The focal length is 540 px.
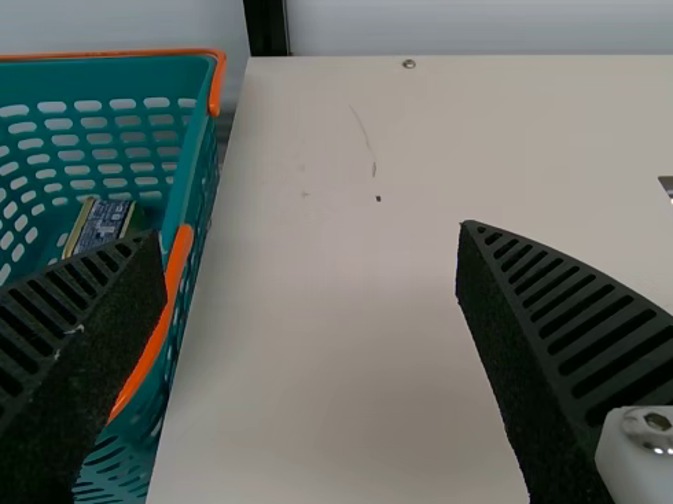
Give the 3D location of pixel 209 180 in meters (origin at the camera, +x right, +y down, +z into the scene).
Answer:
(-0.095, -0.054, 0.403)

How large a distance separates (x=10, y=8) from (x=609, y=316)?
66.9 cm

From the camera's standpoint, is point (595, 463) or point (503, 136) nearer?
point (595, 463)

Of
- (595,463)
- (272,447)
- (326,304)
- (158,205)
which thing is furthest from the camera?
(158,205)

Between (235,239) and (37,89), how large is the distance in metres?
0.251

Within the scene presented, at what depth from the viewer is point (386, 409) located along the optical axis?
12.19 inches

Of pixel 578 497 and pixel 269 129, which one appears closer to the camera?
pixel 578 497

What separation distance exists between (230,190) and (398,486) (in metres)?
0.255

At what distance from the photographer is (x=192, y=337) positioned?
13.50 inches

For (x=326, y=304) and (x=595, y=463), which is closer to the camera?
(x=595, y=463)

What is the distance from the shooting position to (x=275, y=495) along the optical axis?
11.08 inches

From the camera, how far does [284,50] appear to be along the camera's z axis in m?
0.565

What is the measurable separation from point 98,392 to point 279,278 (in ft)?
0.881

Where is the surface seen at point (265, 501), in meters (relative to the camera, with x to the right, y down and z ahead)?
(-0.036, 0.129, 0.279)

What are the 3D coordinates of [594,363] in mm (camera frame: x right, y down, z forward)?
(41, 18, 85)

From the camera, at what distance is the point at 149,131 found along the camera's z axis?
1.698ft

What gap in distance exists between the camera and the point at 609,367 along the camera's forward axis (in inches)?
3.31

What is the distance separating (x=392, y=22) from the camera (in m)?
0.573

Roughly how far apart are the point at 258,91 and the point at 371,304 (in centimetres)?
26.6

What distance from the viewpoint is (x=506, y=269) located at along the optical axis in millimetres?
112

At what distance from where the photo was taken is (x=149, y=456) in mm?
305

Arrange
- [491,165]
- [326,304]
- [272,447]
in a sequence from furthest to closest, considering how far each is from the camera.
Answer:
[491,165]
[326,304]
[272,447]

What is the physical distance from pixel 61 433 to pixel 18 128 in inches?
19.70
